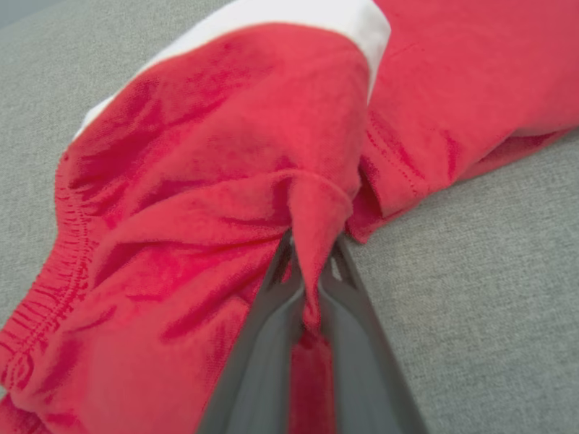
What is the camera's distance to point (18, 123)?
232mm

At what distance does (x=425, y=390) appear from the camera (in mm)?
129

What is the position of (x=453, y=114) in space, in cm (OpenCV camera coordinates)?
(6.0, -3.8, 12.9)

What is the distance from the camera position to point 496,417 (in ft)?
0.40

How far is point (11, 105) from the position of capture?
24.4 centimetres

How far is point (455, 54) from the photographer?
139mm

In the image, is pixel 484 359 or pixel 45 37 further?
pixel 45 37

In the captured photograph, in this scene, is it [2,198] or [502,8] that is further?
[2,198]

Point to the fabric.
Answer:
(240, 165)

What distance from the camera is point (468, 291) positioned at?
137 mm

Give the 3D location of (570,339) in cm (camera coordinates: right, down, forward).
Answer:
(10.1, 4.4, 12.5)

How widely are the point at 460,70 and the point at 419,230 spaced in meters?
0.07

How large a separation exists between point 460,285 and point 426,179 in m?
0.05

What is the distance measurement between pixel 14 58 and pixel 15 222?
6.27 inches

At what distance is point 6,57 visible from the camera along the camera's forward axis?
0.915 ft

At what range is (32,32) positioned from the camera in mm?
286

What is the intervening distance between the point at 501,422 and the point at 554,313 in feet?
0.14

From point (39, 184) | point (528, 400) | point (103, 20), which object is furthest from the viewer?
point (103, 20)
